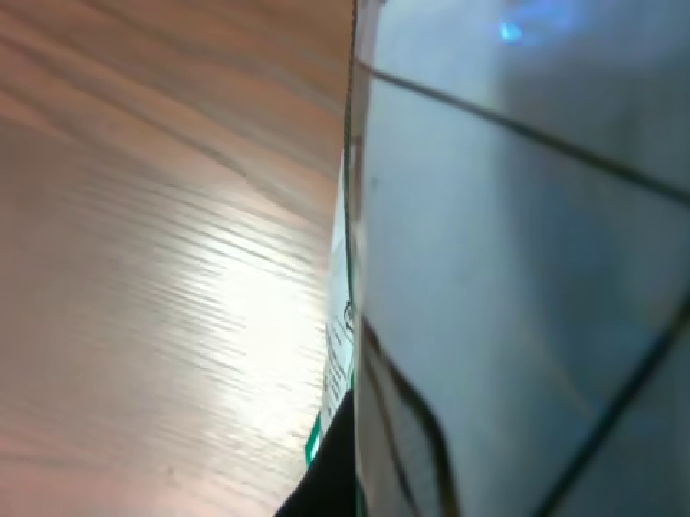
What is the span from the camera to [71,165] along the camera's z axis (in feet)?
0.671

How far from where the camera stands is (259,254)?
205mm

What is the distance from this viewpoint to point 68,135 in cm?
20.0

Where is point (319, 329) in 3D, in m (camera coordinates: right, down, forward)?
(-0.011, 0.032, 0.213)

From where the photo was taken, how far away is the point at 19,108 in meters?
0.199

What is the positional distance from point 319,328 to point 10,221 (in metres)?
0.147

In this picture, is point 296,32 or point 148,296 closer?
point 296,32

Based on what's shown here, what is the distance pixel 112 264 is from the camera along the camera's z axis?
21.8 cm

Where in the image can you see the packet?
[572, 259]

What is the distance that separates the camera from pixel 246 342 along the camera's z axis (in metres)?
0.222

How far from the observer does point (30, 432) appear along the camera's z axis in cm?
26.4

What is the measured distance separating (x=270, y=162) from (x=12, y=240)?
129 millimetres

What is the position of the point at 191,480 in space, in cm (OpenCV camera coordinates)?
(-8.2, 12.1, 25.9)

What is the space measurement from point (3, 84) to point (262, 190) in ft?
0.367

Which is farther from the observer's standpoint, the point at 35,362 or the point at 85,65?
the point at 35,362

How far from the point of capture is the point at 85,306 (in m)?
0.229

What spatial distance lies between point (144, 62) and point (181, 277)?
90 millimetres

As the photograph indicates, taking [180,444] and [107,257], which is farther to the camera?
[180,444]
